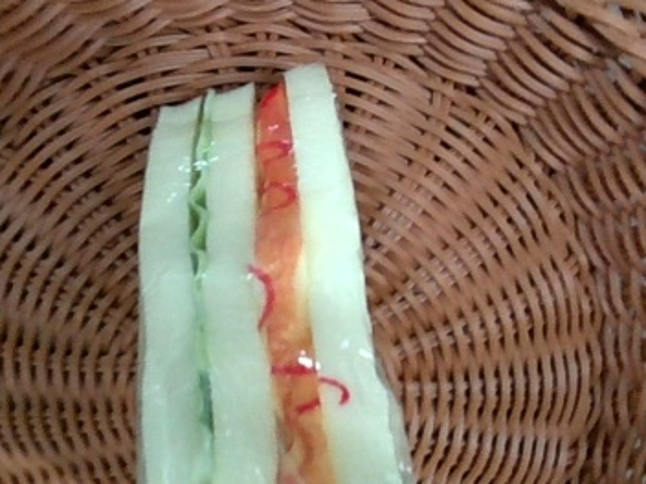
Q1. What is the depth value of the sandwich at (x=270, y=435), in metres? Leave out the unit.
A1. 0.136

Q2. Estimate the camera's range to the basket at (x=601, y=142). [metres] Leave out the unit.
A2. 0.194

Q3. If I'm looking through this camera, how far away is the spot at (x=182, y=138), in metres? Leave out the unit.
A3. 0.177

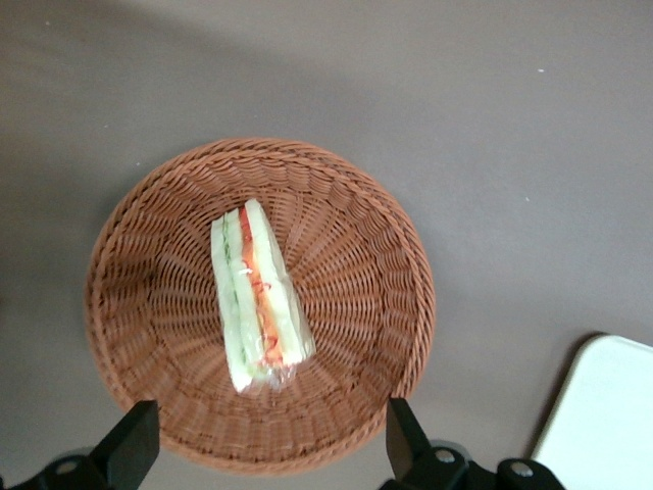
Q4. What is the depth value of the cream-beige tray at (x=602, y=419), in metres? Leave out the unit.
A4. 0.419

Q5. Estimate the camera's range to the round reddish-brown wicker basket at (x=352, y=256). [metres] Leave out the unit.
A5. 0.367

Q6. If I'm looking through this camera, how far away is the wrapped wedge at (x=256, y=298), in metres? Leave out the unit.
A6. 0.288

